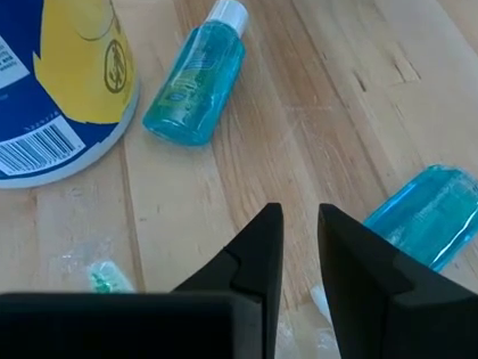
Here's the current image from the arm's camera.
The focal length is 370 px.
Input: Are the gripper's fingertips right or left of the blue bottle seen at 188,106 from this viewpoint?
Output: Right.
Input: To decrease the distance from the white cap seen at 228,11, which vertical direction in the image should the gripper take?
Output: Up.
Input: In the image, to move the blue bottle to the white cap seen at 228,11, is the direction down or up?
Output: Up.
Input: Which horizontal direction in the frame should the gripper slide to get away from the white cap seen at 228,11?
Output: Right.
